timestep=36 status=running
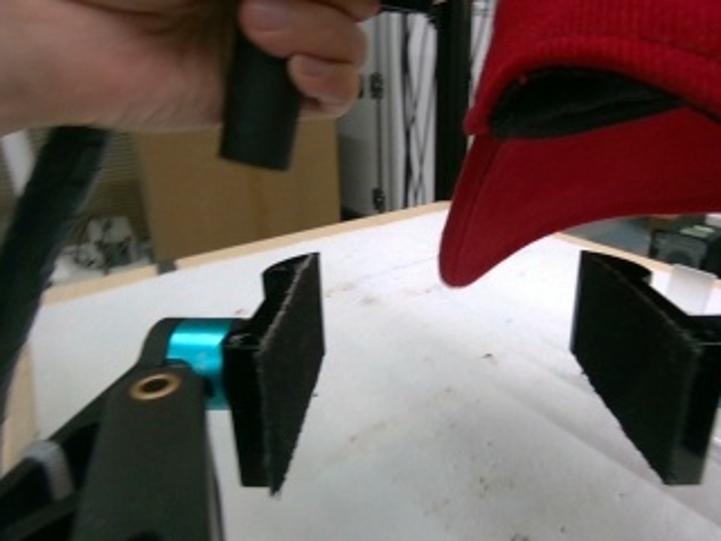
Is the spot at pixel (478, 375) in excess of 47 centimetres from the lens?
No
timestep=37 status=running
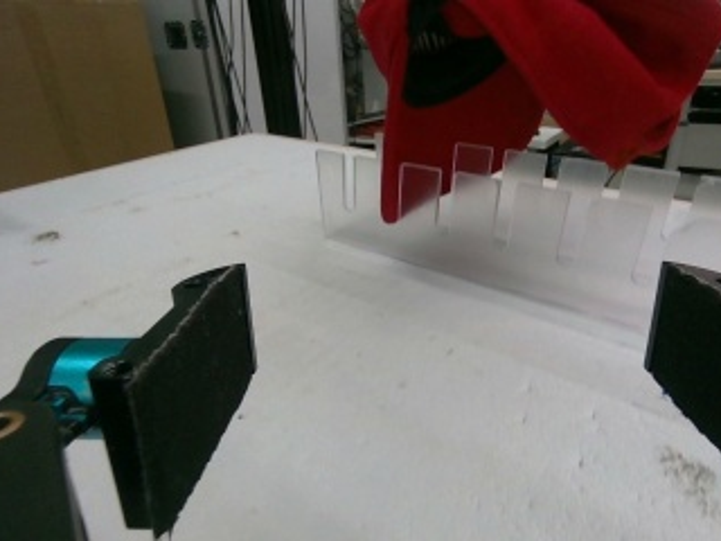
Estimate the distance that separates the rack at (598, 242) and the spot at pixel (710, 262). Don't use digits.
Five centimetres
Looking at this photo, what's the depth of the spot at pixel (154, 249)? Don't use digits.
Thirty-eight centimetres
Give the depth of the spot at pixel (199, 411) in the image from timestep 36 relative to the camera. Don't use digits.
Six centimetres
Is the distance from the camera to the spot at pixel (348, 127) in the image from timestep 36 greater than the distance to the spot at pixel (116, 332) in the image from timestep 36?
Yes
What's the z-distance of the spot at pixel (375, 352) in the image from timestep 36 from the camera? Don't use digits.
Thirty-five centimetres
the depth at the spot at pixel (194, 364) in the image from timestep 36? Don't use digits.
Eight centimetres
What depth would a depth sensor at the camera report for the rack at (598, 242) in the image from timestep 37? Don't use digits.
Twenty-three centimetres
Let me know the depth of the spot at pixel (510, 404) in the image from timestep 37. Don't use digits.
Twenty centimetres
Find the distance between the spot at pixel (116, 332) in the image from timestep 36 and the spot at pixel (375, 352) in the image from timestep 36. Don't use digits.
Twenty-one centimetres
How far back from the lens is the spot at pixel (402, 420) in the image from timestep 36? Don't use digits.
Twenty-eight centimetres
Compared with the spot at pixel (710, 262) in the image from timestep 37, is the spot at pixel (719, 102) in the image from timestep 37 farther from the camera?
Yes
